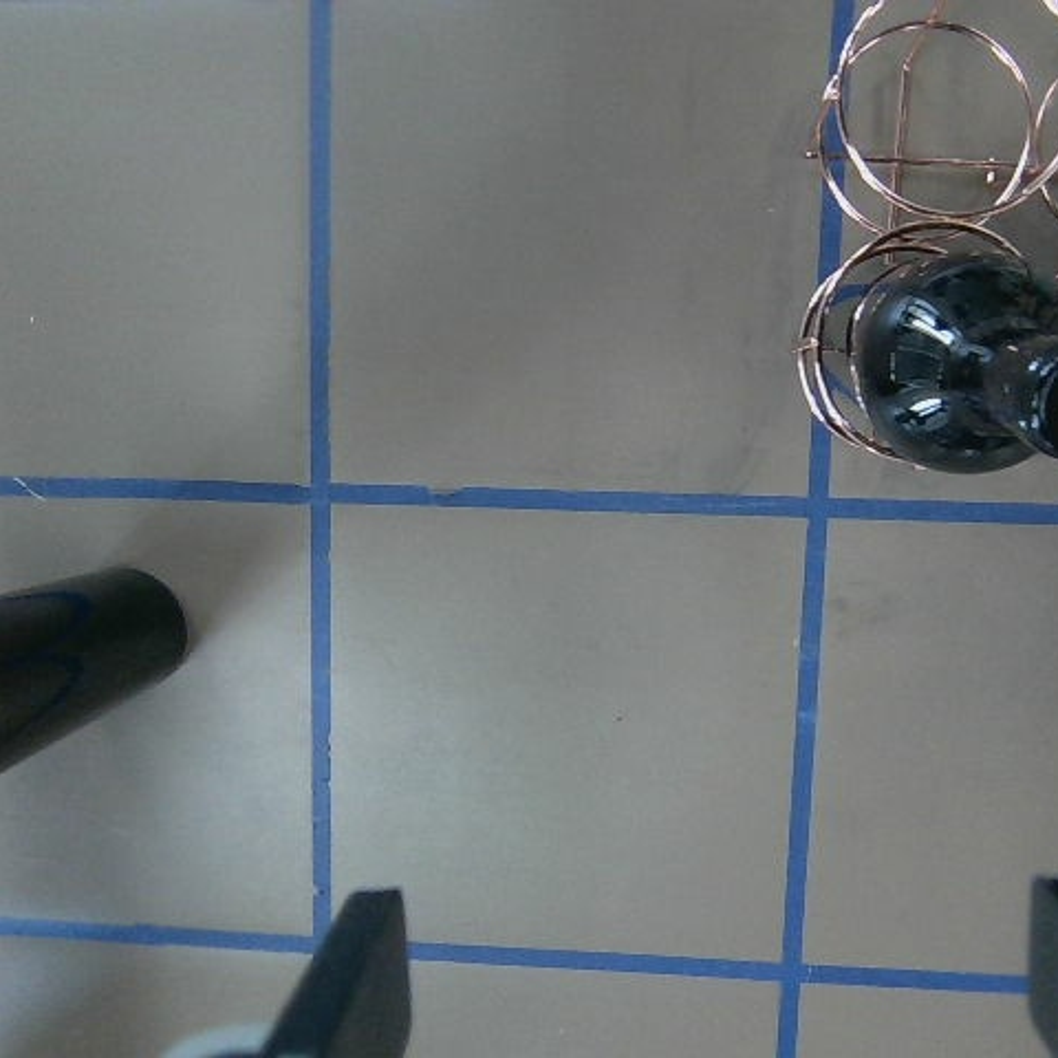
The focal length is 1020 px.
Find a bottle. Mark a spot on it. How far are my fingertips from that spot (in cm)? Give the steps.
Where the fingertips would meet: at (712, 905), depth: about 16.0 cm
Bottle: at (979, 373), depth: about 28.2 cm
Ahead = object depth - fingertip depth = 28.2 - 16.0 = 12.2 cm
Right of the fingertips: about 8.2 cm
Down from the fingertips: about -10.1 cm
Total distance = sqrt(ahead^2 + right^2 + down^2) = sqrt(12.2^2 + 8.2^2 + (-10.1)^2) = 17.8 cm
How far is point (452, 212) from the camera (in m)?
0.481
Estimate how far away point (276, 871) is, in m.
0.530
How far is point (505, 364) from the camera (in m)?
0.489
